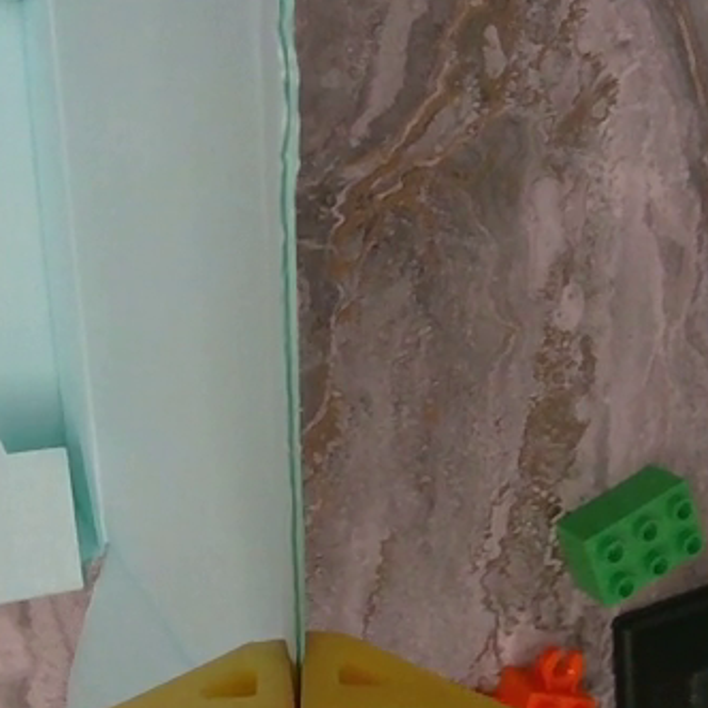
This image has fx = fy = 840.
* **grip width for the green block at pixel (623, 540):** 3.7 cm
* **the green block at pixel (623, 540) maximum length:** 5.1 cm
